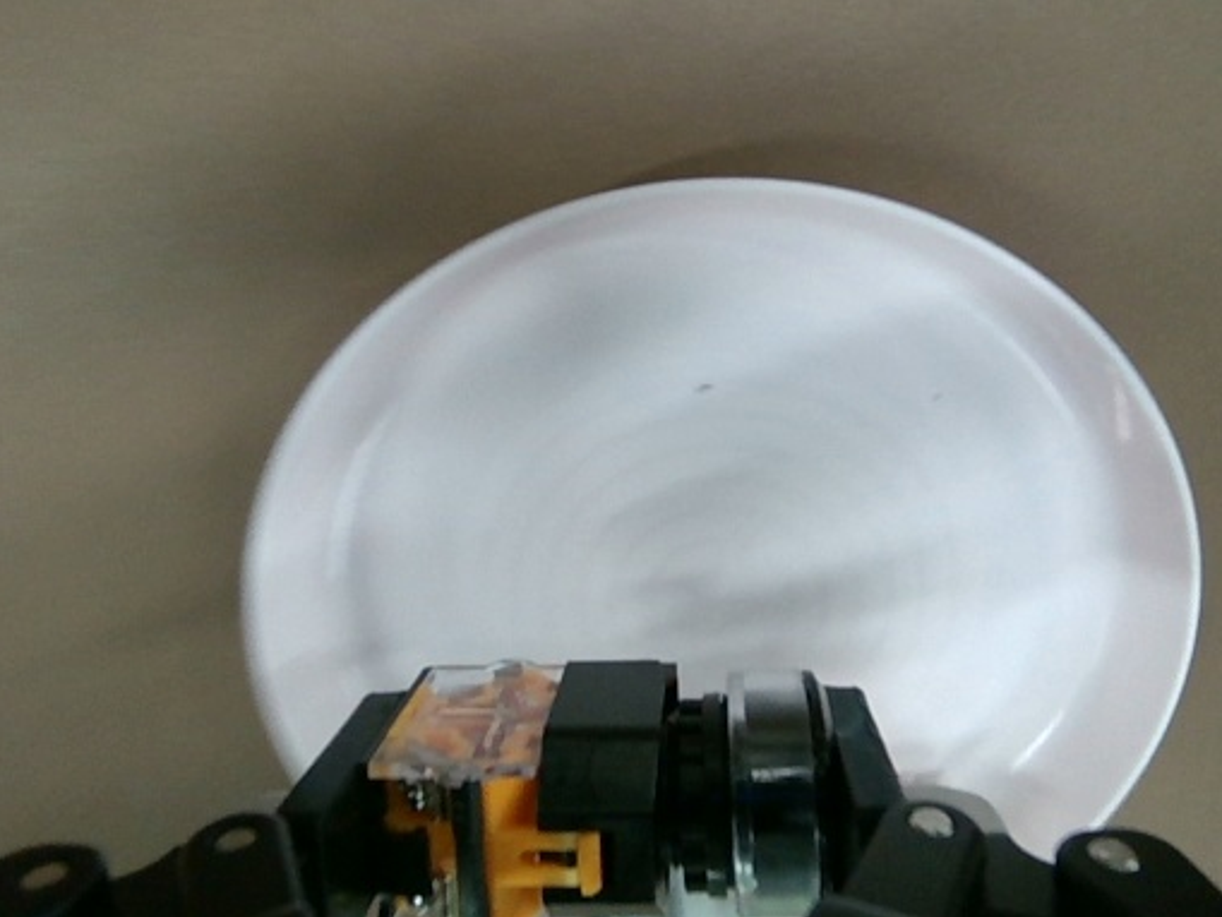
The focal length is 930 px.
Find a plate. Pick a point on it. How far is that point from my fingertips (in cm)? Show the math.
Where the fingertips would meet: pixel (611, 723), depth ~ 16.4 cm
Plate: pixel (711, 428), depth ~ 18.7 cm
Ahead = object depth - fingertip depth = 18.7 - 16.4 = 2.3 cm
Right of the fingertips ~ 1.9 cm
Down from the fingertips ~ -5.1 cm
Straight-line distance = sqrt(ahead**2 + right**2 + down**2) = sqrt(2.3**2 + 1.9**2 + (-5.1)**2) = 5.9 cm
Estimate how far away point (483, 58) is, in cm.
16.4
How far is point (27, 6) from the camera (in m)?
0.160
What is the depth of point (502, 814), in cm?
12.5
